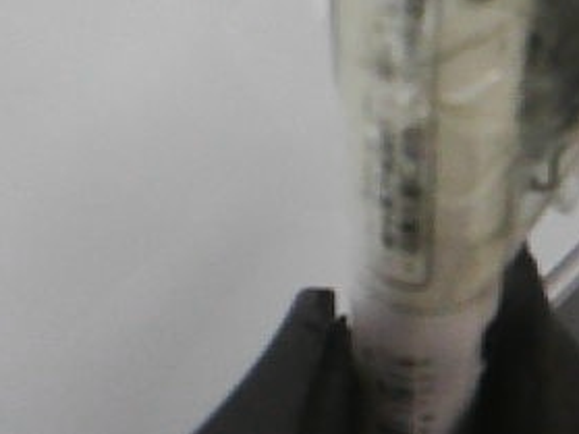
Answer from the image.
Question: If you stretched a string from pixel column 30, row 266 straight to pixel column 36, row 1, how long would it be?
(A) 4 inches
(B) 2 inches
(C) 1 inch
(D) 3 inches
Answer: D

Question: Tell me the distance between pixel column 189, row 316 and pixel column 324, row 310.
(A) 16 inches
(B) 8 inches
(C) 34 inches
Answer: B

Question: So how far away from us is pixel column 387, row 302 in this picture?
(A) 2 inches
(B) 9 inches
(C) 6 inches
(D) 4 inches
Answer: D

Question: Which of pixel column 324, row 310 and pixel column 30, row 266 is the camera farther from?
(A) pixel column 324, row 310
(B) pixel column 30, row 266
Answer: B

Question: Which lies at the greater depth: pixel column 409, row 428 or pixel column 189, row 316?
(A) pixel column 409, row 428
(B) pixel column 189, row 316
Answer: B

